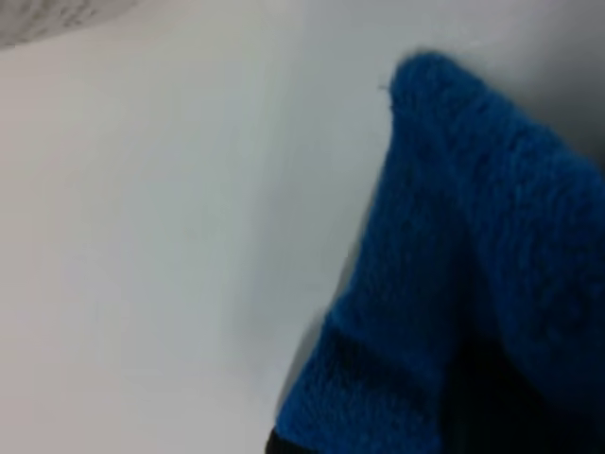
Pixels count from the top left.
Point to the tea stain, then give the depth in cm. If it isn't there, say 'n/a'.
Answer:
n/a
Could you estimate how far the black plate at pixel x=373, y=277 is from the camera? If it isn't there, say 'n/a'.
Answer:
n/a
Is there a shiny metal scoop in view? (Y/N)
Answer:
N
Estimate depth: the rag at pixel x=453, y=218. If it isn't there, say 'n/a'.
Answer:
12.2 cm
